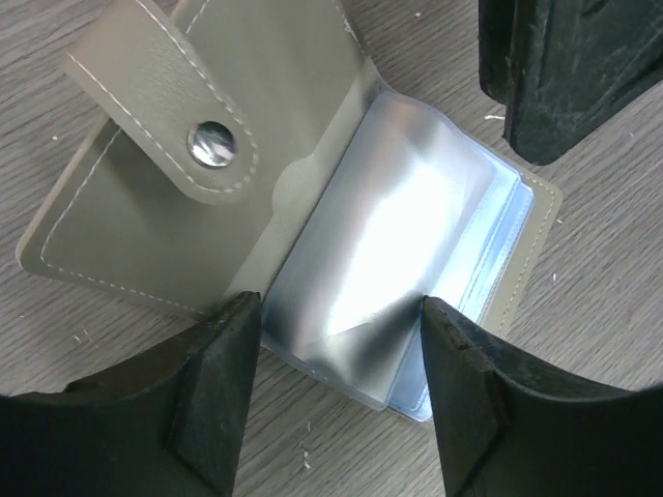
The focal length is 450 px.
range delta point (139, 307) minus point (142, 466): 8.1 cm
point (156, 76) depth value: 8.2 cm
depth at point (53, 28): 14.4 cm
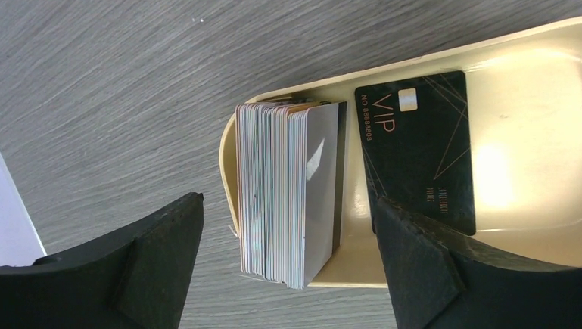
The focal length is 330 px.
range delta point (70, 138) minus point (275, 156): 13.8 cm
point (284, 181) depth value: 15.0 cm
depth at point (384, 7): 16.6 cm
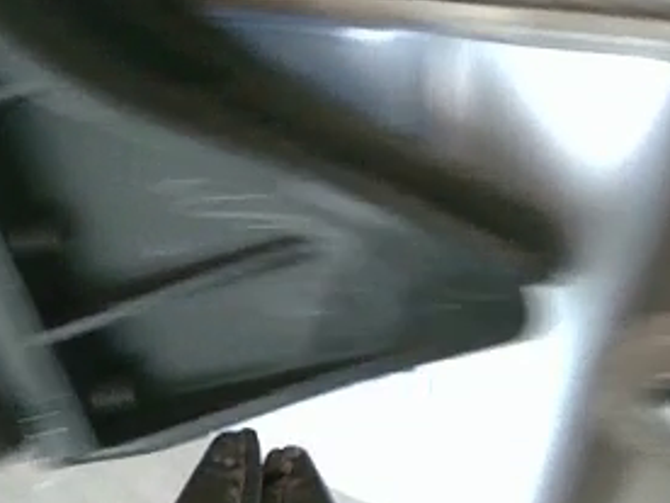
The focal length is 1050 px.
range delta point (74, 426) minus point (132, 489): -12.5 cm
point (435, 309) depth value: 15.8 cm
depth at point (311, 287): 16.2 cm
